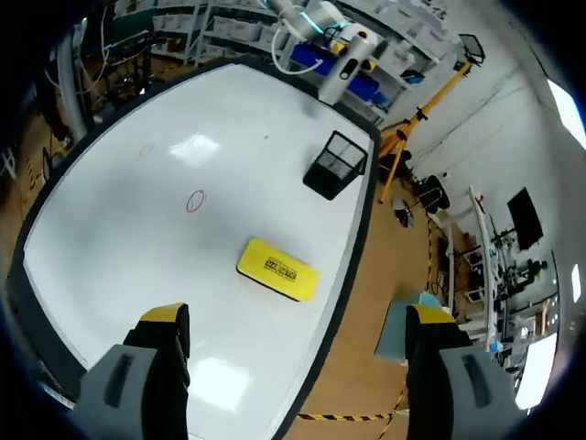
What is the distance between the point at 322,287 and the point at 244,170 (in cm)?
23.9

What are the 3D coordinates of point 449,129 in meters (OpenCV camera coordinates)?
(1.849, -1.156, 1.597)

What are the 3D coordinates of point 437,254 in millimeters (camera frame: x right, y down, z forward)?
(1702, 365, 1890)

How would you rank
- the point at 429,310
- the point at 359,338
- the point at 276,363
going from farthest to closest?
the point at 359,338, the point at 276,363, the point at 429,310

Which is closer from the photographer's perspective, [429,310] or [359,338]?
[429,310]

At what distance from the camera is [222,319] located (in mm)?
217

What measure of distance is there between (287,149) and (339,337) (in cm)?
113.9

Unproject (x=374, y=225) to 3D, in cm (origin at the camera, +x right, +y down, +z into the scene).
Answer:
(65.9, 1.3, 158.0)

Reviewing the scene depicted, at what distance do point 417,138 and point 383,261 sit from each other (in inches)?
65.74

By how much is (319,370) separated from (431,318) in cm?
25.2

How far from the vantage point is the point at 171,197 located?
25.1 cm

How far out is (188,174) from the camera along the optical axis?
278 millimetres

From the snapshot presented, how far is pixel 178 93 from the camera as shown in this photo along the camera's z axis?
340 mm

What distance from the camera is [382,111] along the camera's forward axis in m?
1.504

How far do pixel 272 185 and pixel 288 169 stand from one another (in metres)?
0.058

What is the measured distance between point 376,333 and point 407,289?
54.5 centimetres

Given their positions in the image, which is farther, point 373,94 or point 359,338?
point 373,94

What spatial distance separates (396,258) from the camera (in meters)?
1.546

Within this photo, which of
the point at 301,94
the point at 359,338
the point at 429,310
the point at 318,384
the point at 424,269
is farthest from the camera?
the point at 424,269

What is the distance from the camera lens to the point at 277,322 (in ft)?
0.805

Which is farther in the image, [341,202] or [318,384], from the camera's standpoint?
[318,384]

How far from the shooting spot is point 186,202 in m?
0.259

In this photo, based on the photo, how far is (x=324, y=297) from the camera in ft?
0.949
